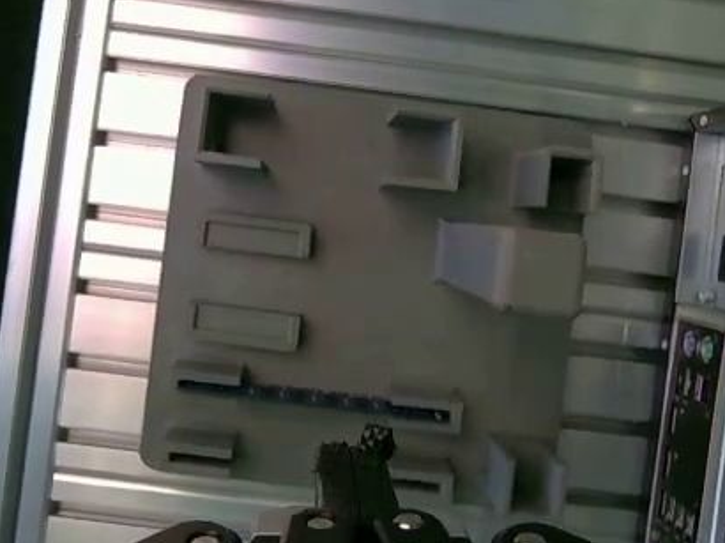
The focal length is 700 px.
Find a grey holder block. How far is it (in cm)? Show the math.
Pixel: (522, 269)
Opposite edges: (505, 309), (513, 228)
Size in pixels = √((513 − 505)² + (309 − 228)²) = 81 px
Physical size ≈ 2.7 cm
Distance from the camera = focal length × physical size ÷ size in pixels = 700 × 2.7 ÷ 81 = 23.3 cm
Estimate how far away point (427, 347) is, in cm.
36.5
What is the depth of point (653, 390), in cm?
37.5
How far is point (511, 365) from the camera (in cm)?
36.7
